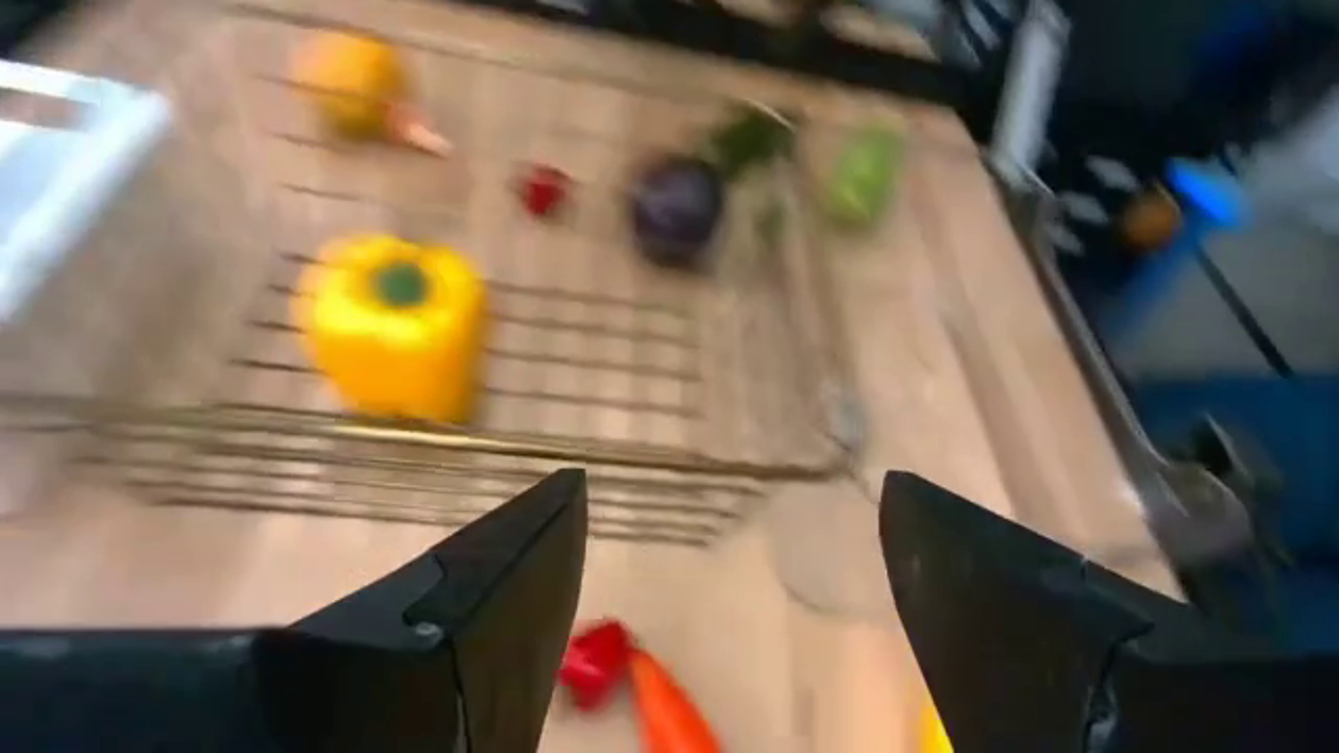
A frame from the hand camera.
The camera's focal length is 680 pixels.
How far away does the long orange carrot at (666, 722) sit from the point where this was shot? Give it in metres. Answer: Maybe 0.256 metres.
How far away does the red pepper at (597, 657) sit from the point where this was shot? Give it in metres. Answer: Maybe 0.258 metres.
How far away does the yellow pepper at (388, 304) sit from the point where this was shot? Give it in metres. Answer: Maybe 0.278 metres.
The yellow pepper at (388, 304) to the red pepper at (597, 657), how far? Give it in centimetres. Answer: 16.5 centimetres or so.
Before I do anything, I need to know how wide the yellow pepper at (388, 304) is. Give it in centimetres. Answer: Looks like 7.3 centimetres.
